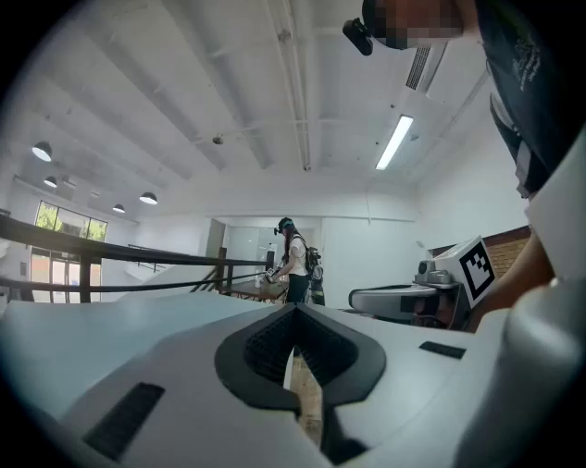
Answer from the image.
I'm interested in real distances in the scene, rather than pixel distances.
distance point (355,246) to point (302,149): 2.43 m
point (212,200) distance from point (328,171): 3.30 m
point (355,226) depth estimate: 3.02 m
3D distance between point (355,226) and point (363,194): 0.80 m
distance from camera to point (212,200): 3.67 m
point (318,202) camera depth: 3.19 m
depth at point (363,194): 3.07 m
